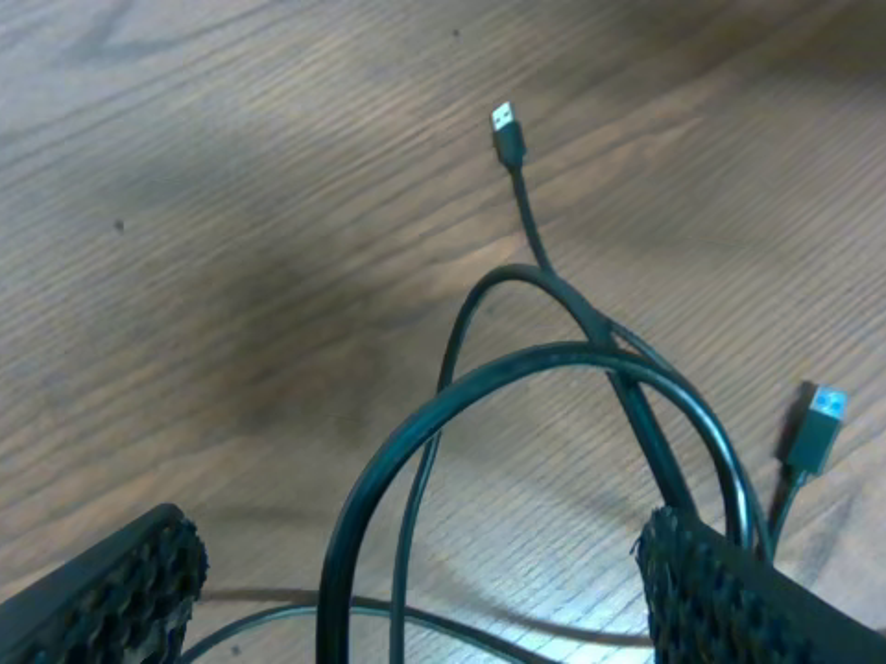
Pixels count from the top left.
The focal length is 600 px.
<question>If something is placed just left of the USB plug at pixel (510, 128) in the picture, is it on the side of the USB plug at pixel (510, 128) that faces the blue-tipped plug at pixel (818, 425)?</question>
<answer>No.</answer>
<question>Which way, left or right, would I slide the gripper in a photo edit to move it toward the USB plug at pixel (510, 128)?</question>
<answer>Right.</answer>
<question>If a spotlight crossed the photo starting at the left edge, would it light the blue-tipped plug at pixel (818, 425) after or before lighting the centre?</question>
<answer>After.</answer>
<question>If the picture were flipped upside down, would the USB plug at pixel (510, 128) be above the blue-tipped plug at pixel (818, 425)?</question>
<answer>No.</answer>
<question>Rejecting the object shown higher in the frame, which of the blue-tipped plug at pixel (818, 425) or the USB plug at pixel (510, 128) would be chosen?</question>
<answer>The blue-tipped plug.</answer>
